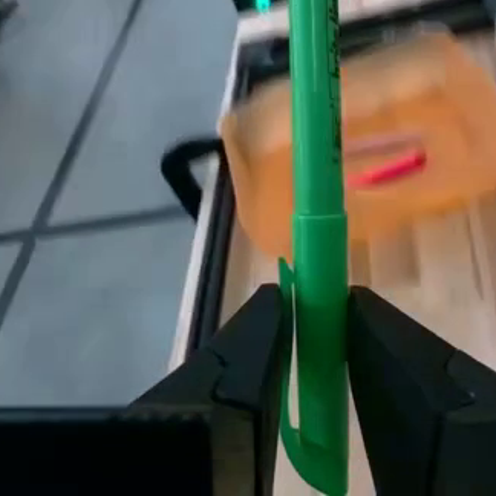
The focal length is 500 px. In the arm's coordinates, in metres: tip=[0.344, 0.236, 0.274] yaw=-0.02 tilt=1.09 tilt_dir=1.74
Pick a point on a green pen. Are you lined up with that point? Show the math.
Green pen: at (316, 283)
Going straight down, the gripper lands at: (323, 311)
Error right in the picture ≈ 0.002 m
Error up in the picture ≈ -0.002 m
Picture right, in the arm's axes = (cos(yaw), sin(yaw)) = (cos(-0.02), sin(-0.02)) = (1.000, -0.020)
Picture up, in the arm's axes = (-sin(yaw), cos(yaw)) = (0.020, 1.000)
Move = error right · picture right + error up · picture up = 0.002 · (1.000, -0.020) + (-0.002) · (0.020, 1.000) = (0.002, -0.002) m
Target = tip + move = (0.344, 0.236) + (0.002, -0.002) = (0.346, 0.234) m
Length of the move = √(0.002² + (-0.002)²) = 0.003 m
Lined up (within 0.02 m)? 0.003 < 0.02, so yes
